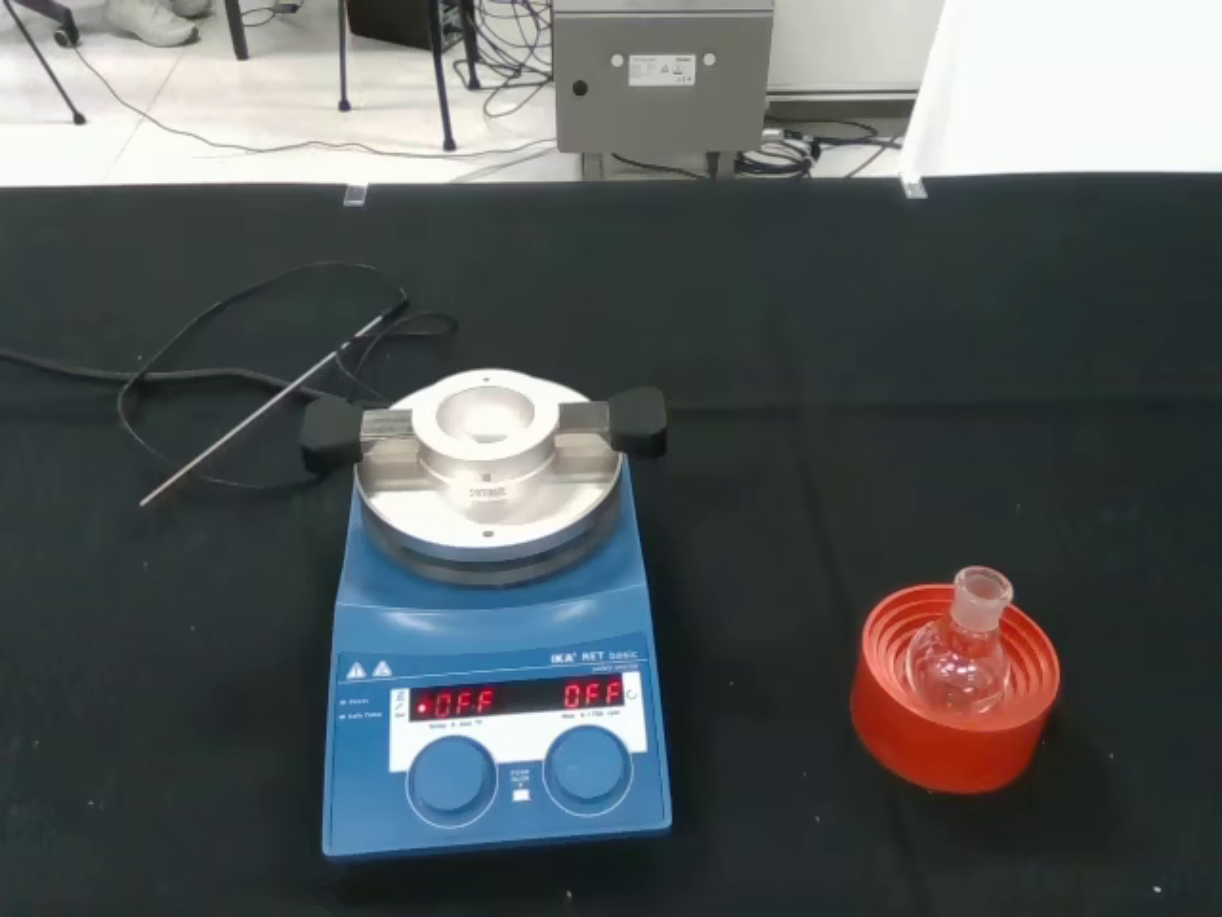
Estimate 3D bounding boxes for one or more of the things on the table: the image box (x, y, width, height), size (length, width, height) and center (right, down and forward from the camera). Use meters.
- blue magnetic hotplate stirrer: [302, 371, 370, 489]; [0.227, 0.176, 0.119]; [-0.056, 0.074, 0.586] m

